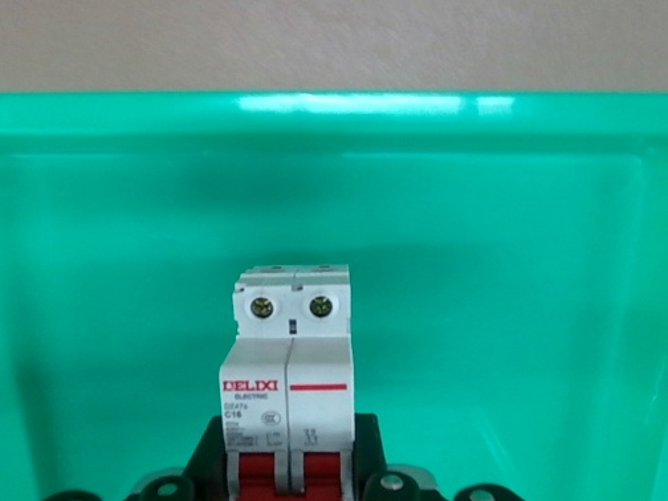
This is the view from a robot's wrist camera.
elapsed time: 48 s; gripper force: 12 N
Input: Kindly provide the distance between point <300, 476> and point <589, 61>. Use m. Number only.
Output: 0.190
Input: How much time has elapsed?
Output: 48 s
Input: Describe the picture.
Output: A white two-pole Delixi circuit breaker with red switches is at the gripper's black fingers, in front of a bright green plastic tray.
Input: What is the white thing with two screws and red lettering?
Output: A circuit breaker
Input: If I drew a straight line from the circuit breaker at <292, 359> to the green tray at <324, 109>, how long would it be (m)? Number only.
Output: 0.090
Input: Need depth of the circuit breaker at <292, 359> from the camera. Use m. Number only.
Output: 0.143
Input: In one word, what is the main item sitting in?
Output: Tray
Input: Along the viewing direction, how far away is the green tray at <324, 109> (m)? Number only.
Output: 0.183
